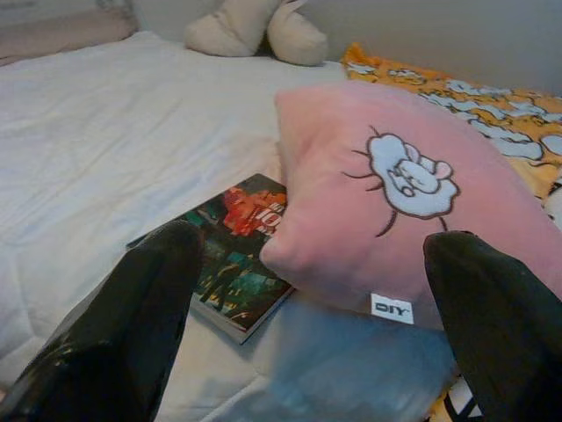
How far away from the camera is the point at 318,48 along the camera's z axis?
116.8 centimetres

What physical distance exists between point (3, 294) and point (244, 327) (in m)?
0.214

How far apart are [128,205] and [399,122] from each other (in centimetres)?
29.7

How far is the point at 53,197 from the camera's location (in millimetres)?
397

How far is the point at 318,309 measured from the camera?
0.319 meters

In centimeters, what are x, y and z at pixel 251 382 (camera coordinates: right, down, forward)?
(-2.6, 13.7, 28.7)

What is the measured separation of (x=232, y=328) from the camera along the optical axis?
11.40 inches

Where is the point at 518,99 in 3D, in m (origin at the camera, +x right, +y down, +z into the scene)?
(0.724, -0.348, 1.095)

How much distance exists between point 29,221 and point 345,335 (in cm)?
33.0

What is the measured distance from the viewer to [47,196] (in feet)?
1.303

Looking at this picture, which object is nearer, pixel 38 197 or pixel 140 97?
pixel 38 197

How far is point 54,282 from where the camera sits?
31.7 cm

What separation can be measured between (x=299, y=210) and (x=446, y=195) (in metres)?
0.110

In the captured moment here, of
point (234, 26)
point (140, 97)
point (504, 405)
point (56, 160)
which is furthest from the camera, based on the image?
point (234, 26)

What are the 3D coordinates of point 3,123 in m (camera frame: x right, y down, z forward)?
(-0.433, -0.137, 0.547)

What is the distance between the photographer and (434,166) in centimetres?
28.1

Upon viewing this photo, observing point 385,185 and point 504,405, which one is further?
point 385,185

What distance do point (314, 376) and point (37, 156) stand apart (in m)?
0.447

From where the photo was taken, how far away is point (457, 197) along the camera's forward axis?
0.854 feet

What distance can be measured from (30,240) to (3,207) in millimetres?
66

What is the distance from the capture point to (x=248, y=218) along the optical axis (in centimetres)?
39.4

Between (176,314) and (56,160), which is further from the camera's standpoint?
(56,160)

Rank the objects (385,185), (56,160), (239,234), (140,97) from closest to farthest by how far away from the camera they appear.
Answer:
(385,185) < (239,234) < (56,160) < (140,97)
